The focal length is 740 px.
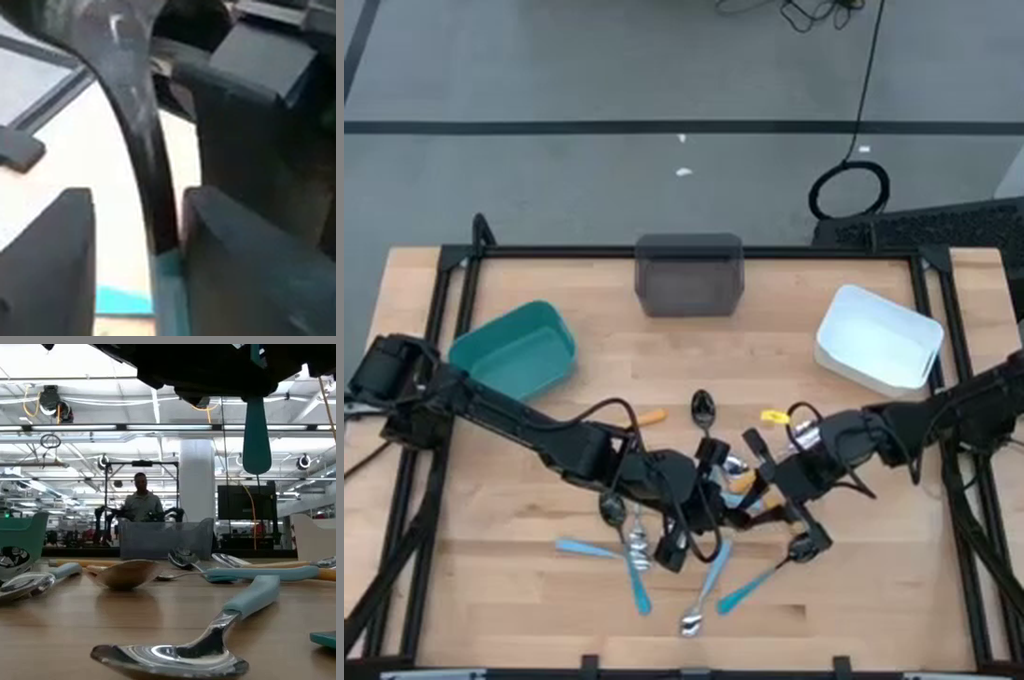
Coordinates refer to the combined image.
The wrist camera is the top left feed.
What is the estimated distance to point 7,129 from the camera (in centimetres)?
44.1

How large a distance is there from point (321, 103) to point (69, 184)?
28.8 centimetres

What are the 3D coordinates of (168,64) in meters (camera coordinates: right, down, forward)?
(0.000, -0.021, 0.148)

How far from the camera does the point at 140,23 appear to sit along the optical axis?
0.320 feet

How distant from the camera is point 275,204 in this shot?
14.0 cm

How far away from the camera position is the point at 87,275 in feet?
0.27

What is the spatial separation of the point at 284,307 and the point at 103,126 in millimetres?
396

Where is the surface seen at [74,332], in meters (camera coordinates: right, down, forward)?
(-0.009, 0.015, 0.071)

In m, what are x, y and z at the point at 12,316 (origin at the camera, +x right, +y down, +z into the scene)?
(-0.014, 0.013, 0.067)

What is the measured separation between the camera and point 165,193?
0.353 feet

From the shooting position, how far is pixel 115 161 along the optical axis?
17.14 inches

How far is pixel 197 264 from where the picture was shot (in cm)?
9.7

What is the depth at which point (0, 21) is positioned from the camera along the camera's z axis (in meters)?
2.20

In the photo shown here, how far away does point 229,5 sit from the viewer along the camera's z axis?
147 millimetres
